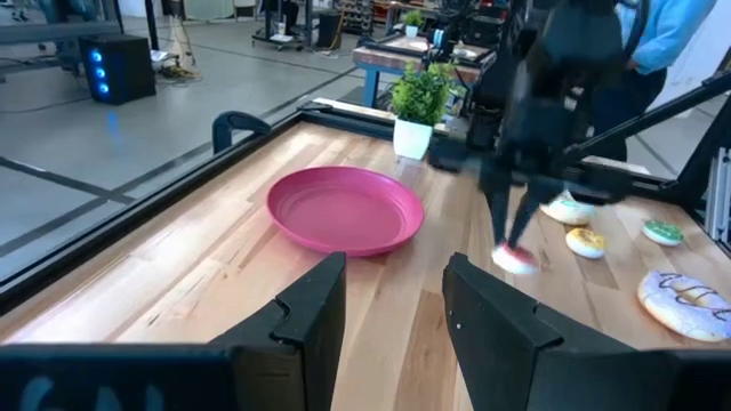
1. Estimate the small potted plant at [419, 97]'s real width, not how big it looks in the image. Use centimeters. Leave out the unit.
9.2
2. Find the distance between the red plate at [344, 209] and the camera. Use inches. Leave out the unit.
19.6
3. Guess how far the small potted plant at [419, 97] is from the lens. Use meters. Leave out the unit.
0.635
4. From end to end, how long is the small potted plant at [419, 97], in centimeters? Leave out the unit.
15.1
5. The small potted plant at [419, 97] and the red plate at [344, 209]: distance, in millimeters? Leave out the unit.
265
